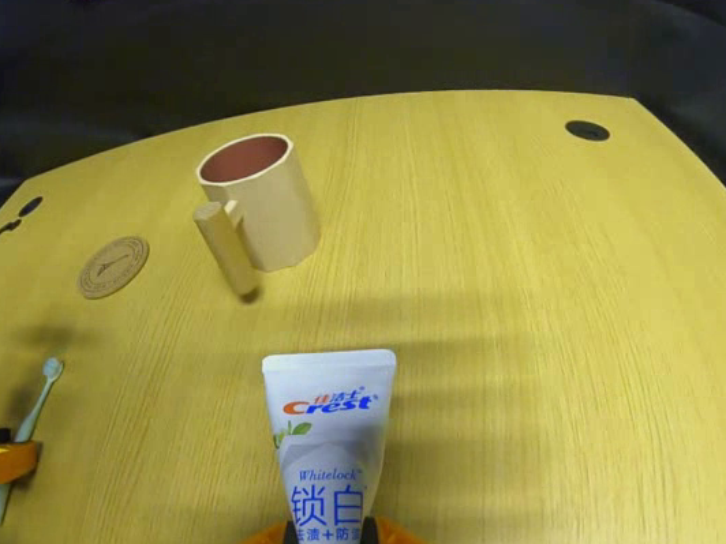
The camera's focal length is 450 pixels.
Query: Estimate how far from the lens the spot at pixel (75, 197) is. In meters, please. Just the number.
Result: 0.579
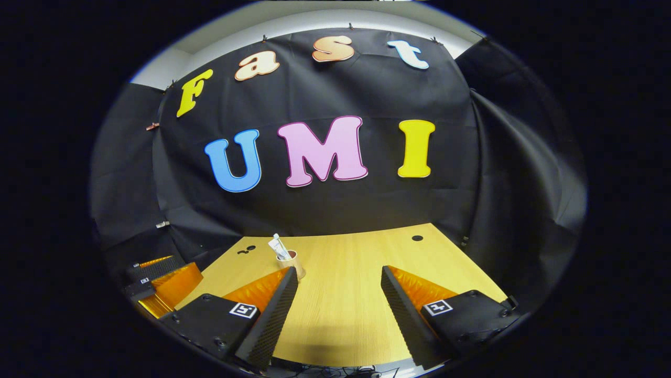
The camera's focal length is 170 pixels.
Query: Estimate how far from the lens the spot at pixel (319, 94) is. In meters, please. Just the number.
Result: 0.578
